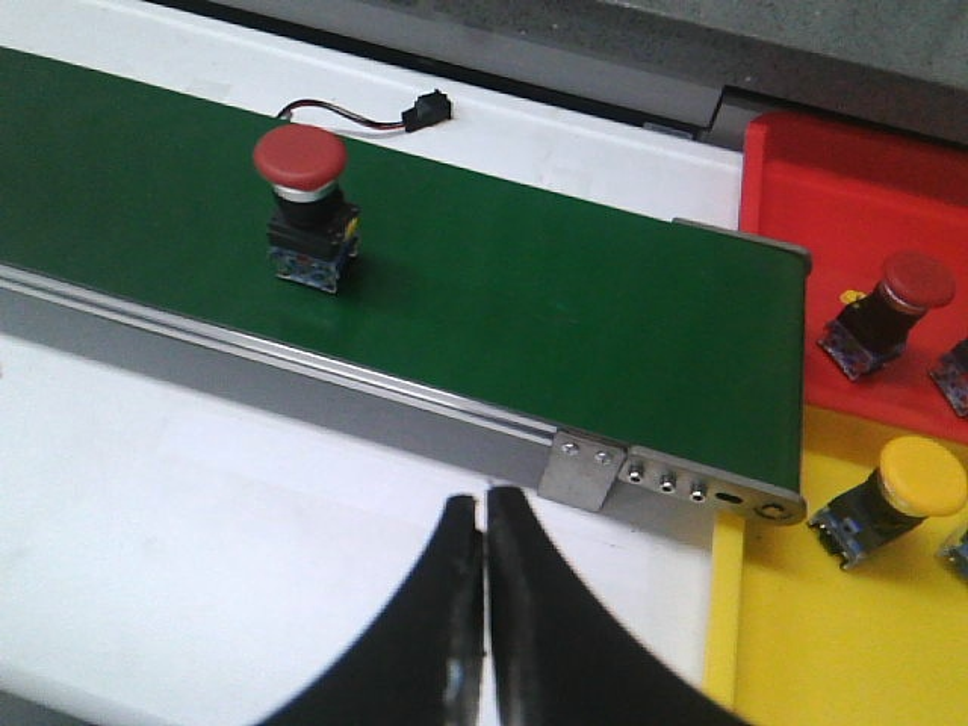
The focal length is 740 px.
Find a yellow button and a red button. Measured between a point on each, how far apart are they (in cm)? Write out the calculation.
Yellow button: at (923, 477), depth: about 32.6 cm
Red button: at (300, 158), depth: about 32.1 cm
Difference in the image plane: about 30.2 cm
Depth difference = 32.6 - 32.1 = 0.5 cm
Total distance = sqrt(difference in the image plane^2 + depth difference^2) = sqrt(30.2^2 + 0.5^2) = 30.2 cm
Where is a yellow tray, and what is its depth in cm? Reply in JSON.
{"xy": [814, 643], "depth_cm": 35.5}
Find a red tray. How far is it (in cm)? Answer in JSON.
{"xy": [858, 195], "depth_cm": 54.3}
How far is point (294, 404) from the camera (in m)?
0.413
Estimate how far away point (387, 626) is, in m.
0.076
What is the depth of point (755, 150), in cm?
52.2
